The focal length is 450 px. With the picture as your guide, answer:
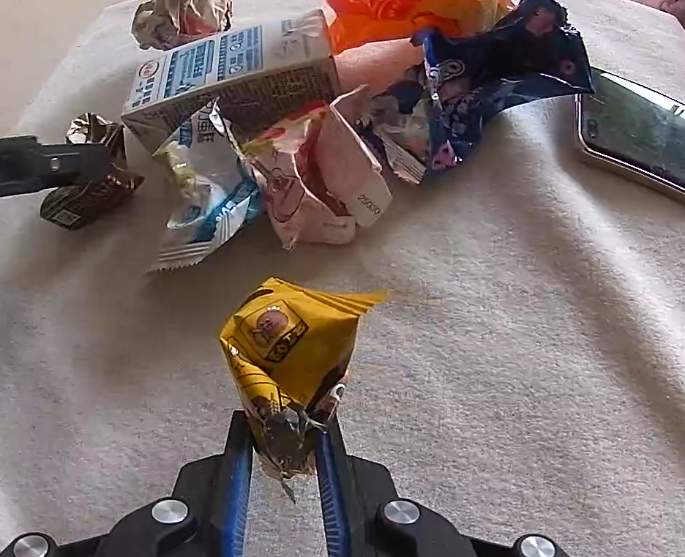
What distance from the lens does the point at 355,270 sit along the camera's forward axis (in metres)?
0.184

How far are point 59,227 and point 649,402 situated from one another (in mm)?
307

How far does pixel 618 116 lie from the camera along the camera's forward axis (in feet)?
0.639

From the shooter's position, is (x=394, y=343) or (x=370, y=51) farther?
(x=370, y=51)

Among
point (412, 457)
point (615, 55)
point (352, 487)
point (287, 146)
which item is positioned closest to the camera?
point (352, 487)

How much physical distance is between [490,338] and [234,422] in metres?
0.101

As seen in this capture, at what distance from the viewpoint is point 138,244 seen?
0.682 feet

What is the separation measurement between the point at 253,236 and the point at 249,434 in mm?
111

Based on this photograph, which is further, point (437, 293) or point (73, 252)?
point (73, 252)

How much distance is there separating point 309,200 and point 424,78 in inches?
2.70

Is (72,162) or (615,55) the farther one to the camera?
(615,55)

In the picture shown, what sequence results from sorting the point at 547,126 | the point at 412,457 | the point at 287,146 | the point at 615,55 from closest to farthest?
the point at 412,457
the point at 287,146
the point at 547,126
the point at 615,55

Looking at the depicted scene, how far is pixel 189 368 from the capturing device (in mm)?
174

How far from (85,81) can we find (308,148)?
0.247 m

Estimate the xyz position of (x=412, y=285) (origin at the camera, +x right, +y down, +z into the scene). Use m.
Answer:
(0.028, 0.003, 0.177)

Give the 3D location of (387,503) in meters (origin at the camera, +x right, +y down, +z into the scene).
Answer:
(0.010, 0.043, 0.078)

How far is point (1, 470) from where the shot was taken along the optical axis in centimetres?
16.0

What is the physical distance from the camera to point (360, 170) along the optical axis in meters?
0.164

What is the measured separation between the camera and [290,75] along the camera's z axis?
0.197 m

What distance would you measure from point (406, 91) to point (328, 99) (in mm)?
41

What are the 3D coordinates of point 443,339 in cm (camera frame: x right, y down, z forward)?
(3.8, 2.3, 16.6)

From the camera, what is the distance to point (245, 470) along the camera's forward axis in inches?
3.65

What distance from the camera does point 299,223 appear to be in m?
0.170
